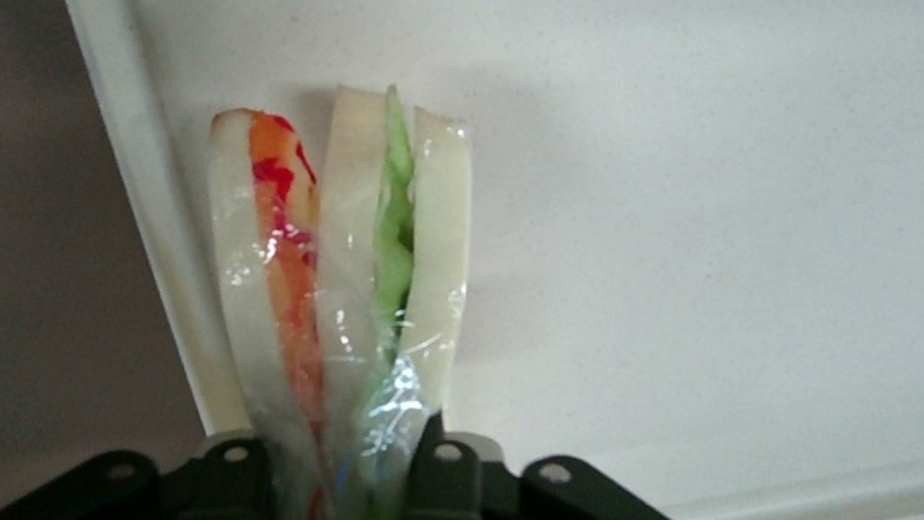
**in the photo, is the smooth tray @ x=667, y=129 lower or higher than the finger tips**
higher

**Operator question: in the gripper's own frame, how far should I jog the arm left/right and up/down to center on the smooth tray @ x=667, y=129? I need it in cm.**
8.6 to the right; 6.9 up

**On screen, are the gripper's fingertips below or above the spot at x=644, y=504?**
above

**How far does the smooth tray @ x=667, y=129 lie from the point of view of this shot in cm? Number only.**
18.1

